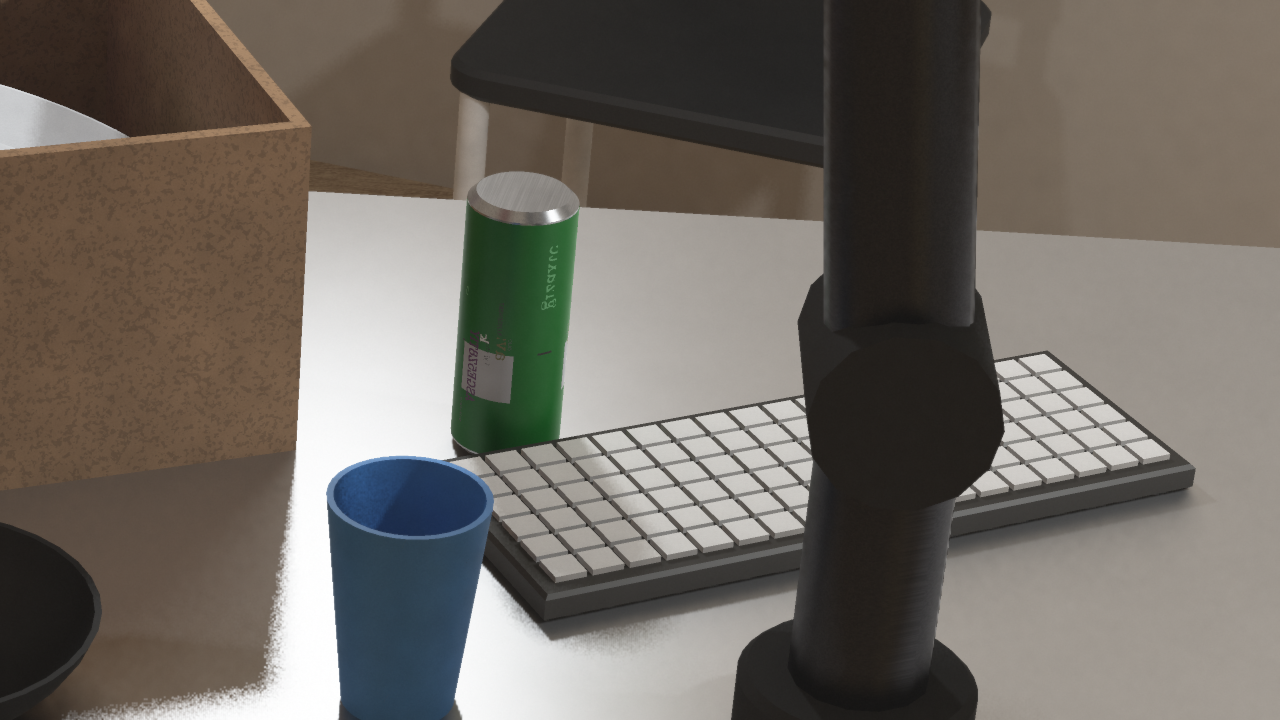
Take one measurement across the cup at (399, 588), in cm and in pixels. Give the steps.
Physical size ≈ 5.9 cm
Opposite edges: (333, 588), (476, 588)
Size in pixels = 476 - 333 = 143 px
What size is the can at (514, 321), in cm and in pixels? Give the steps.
Physical size ≈ 13.3 cm
Opposite edges: (505, 448), (525, 172)
Size in pixels = √((525 - 505)² + (448 - 172)²) = 277 px
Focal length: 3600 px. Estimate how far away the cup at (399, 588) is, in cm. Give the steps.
Distance = focal length · physical size / size in pixels = 3600 · 5.9 / 143 = 148.5 cm
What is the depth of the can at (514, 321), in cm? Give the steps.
Distance = focal length · physical size / size in pixels = 3600 · 13.3 / 277 = 172.9 cm
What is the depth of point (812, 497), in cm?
148.2
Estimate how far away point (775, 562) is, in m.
1.66
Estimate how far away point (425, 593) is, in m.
1.49
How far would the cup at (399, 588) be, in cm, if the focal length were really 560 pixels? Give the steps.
Distance = focal length · physical size / size in pixels = 560 · 5.9 / 143 = 23.1 cm
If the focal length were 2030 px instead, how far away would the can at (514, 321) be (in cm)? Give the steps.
Distance = focal length · physical size / size in pixels = 2030 · 13.3 / 277 = 97.5 cm
